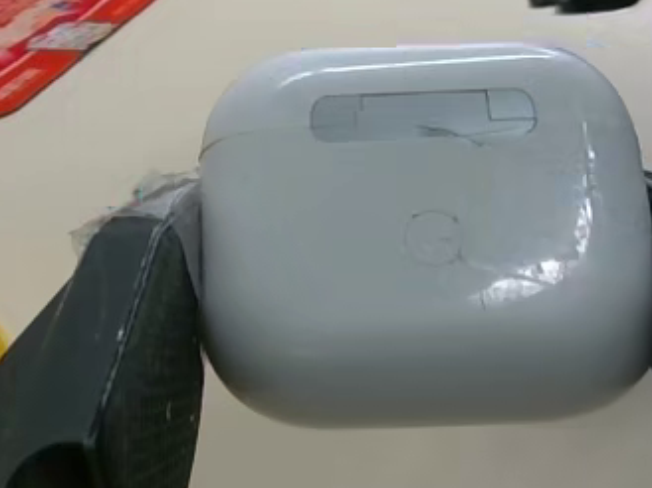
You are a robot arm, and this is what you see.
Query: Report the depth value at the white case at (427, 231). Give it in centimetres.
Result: 8.6 cm
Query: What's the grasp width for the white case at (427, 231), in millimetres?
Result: 50 mm
